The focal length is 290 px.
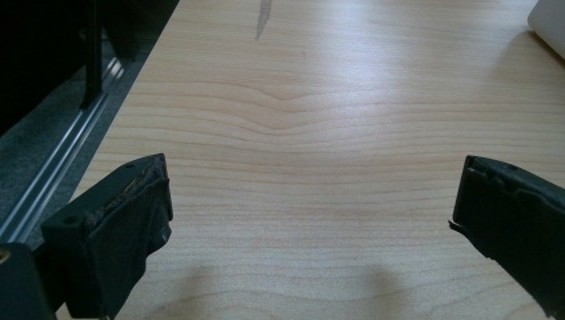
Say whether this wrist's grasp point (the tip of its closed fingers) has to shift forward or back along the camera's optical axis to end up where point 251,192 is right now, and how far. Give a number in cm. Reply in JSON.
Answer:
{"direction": "forward", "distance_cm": 1.9}

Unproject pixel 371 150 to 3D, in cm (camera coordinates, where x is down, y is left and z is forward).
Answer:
(-0.5, -4.7, 15.4)

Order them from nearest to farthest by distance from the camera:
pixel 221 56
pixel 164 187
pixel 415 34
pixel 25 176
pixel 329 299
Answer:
pixel 164 187 < pixel 329 299 < pixel 221 56 < pixel 415 34 < pixel 25 176

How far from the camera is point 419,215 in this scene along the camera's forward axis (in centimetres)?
13.0

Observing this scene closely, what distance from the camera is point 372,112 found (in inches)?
6.80

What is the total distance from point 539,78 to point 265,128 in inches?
8.05

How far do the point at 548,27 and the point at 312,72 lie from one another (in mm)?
194

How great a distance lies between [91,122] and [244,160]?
0.941 metres

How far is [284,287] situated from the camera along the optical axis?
107 millimetres

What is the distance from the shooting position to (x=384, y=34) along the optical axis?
23.4cm

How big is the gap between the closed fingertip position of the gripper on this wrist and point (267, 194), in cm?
2.6

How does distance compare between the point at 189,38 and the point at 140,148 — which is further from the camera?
the point at 189,38

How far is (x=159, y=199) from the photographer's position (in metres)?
0.080

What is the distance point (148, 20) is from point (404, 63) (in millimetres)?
992

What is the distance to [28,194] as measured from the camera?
728 millimetres

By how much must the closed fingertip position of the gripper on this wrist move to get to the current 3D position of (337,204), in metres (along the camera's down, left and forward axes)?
(0.013, -0.015, 0.018)

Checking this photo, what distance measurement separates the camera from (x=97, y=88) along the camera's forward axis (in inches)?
36.33

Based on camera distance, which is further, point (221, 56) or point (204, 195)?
point (221, 56)

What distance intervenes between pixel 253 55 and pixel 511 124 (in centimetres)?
16.9

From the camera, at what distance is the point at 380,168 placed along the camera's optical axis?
0.479ft

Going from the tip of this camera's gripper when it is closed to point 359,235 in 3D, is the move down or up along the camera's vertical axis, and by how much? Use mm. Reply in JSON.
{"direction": "down", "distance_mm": 24}

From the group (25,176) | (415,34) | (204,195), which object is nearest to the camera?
(204,195)

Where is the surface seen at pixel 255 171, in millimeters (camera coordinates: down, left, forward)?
(5, 13, 140)

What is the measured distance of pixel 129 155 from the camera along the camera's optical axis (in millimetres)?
141

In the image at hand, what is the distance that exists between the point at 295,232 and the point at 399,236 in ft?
0.146

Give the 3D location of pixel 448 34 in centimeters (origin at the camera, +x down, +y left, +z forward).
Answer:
(-10.6, -13.9, 24.1)

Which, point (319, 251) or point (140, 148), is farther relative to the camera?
point (140, 148)
